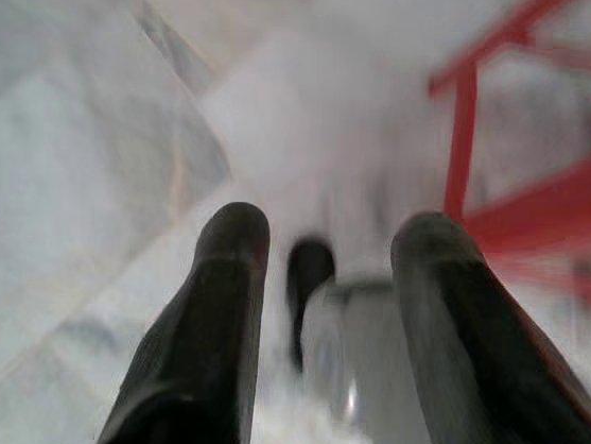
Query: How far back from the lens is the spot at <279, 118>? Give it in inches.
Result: 25.8in
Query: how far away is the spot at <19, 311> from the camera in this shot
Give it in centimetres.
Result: 60.1cm
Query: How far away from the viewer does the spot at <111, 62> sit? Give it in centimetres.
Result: 65.1cm
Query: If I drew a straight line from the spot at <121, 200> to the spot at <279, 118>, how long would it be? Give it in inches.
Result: 10.4in
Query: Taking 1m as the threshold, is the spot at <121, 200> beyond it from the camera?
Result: No
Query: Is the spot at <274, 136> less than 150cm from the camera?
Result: Yes
